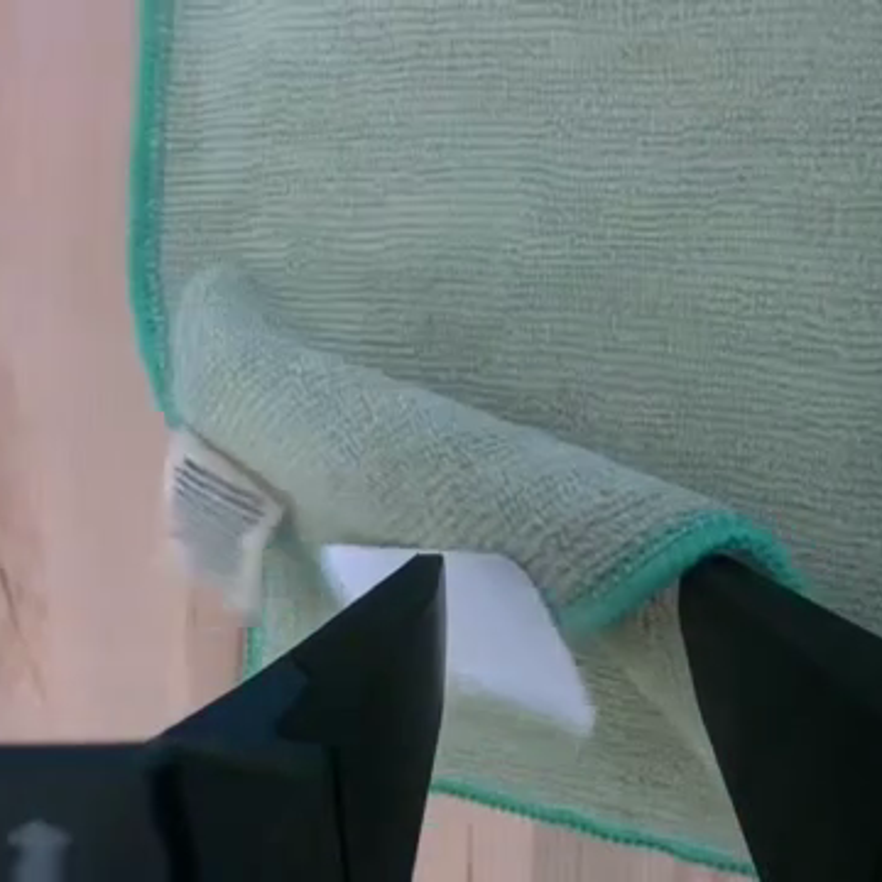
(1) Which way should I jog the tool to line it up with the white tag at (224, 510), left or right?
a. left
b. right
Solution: a
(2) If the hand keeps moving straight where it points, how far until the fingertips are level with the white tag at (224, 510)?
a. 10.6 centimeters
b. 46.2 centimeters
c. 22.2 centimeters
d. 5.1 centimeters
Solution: d
